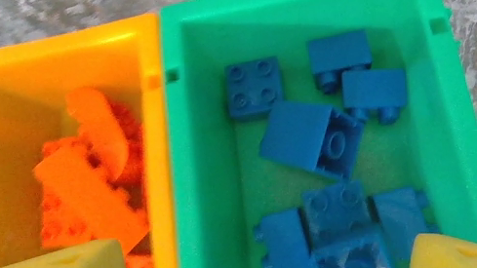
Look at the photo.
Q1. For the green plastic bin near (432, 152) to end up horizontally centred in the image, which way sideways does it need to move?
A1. left

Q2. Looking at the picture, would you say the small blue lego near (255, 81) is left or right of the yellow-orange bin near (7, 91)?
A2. right

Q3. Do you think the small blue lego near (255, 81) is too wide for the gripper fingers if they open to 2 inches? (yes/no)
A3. no

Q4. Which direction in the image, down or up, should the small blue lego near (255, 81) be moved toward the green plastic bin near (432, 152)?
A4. down

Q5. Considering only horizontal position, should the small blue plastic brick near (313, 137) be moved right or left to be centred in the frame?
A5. left

